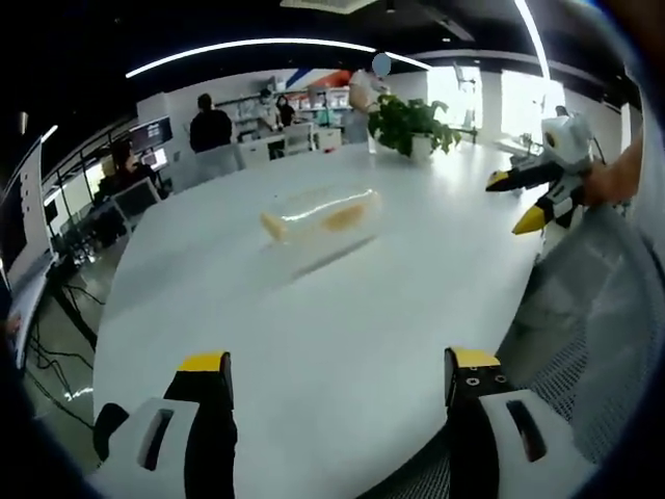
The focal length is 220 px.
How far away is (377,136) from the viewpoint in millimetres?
818

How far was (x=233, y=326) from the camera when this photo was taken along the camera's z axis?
0.763 feet

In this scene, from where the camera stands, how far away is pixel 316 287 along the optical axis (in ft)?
0.93

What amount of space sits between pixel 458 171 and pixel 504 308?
0.67 meters

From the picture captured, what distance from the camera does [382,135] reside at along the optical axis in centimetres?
79.6

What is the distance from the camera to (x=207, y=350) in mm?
202

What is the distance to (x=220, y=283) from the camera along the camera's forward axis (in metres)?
0.30

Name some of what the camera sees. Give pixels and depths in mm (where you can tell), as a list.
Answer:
- clear container [320,213]
- white table [312,333]: 224 mm

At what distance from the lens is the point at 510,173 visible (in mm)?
252

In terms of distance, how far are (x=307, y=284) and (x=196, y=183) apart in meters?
1.10

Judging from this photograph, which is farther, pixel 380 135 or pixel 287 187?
pixel 380 135

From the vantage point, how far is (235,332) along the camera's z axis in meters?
0.23

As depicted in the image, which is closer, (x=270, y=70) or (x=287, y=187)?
(x=287, y=187)

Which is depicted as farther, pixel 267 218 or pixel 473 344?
pixel 267 218

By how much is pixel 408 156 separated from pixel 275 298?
2.461ft

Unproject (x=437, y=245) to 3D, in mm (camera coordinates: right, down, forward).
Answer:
(162, -8, 334)

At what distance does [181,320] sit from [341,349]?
0.22m

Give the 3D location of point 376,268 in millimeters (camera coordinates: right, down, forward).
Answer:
(53, 25, 303)
